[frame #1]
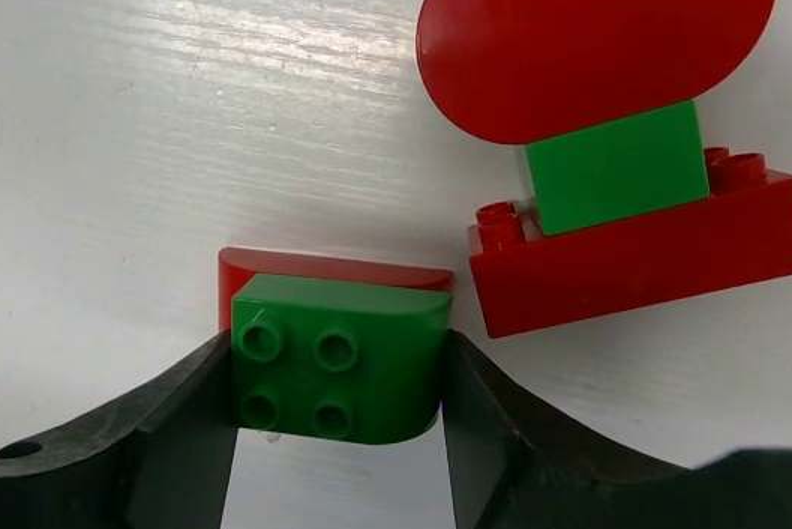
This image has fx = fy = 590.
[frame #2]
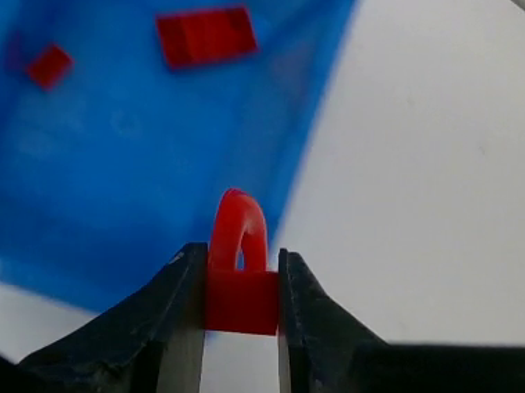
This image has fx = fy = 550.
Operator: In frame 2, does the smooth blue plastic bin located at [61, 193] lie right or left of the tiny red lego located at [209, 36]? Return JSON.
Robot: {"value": "left"}
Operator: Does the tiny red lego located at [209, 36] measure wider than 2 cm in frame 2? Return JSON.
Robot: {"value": true}
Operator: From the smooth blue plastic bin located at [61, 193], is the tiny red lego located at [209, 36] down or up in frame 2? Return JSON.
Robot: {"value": "up"}
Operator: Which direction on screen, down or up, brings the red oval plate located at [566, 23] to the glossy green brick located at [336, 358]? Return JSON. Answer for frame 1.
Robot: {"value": "down"}
